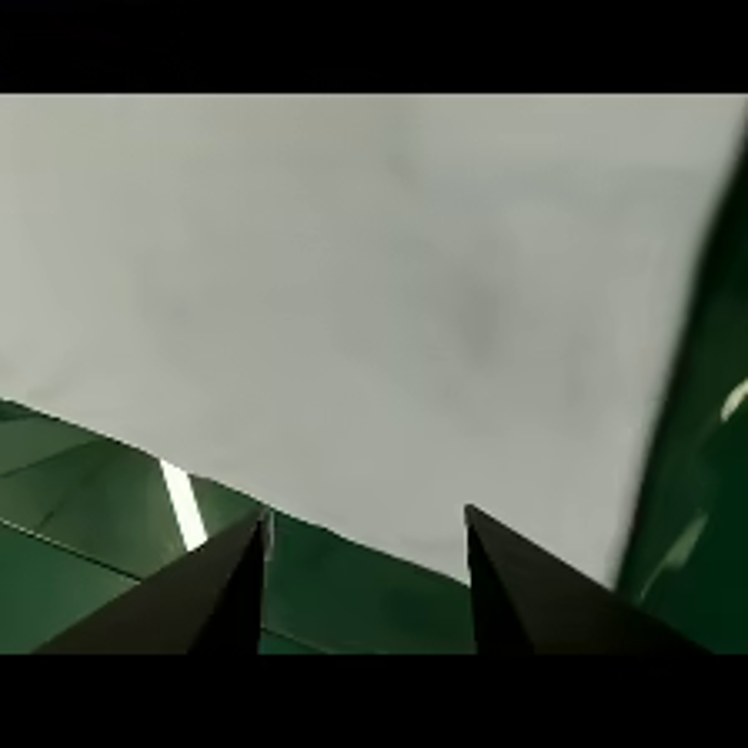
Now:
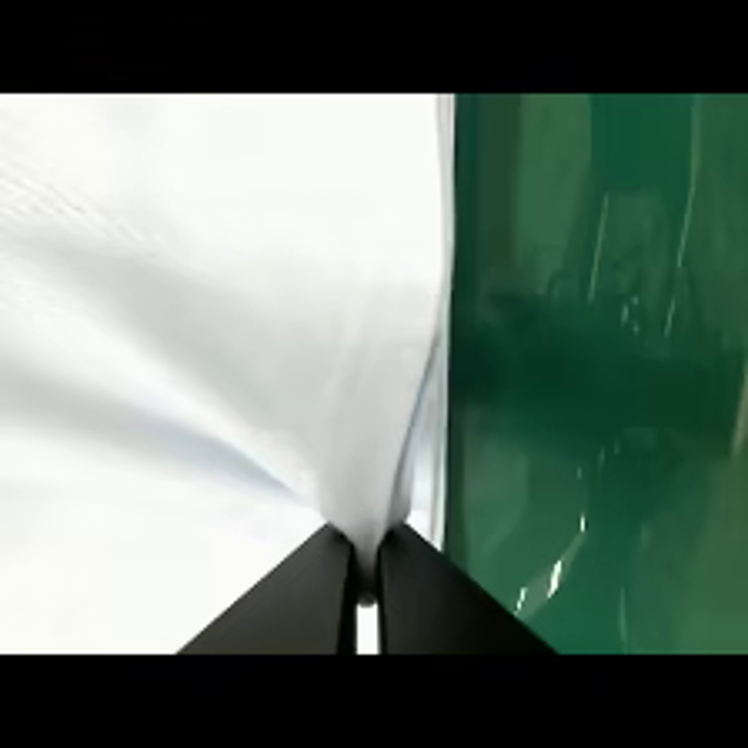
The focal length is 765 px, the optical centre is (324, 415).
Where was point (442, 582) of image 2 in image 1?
on the gripper
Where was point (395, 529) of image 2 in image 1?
on the gripper
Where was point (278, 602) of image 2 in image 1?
on the gripper
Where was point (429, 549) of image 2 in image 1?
on the gripper
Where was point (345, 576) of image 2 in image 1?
on the gripper
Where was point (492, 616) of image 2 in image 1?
on the gripper
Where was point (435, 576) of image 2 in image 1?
on the gripper
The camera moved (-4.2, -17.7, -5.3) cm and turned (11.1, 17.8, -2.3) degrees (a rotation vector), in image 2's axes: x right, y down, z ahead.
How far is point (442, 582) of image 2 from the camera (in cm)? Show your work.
Same point in image 1: it moves with the camera, so can't triangulate
Depth by eye ≈ 12.7 cm
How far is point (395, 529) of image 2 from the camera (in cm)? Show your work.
Same point in image 1: it moves with the camera, so can't triangulate
Depth by eye ≈ 15.4 cm
